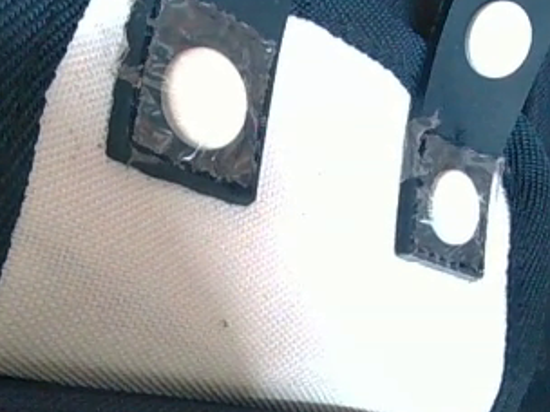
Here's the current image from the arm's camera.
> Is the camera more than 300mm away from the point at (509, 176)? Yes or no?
no
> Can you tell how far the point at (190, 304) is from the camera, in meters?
0.097
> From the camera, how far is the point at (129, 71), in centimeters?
9.0
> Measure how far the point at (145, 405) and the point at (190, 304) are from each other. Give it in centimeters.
1.5
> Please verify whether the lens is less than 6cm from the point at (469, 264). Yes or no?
no
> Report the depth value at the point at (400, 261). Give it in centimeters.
12.7
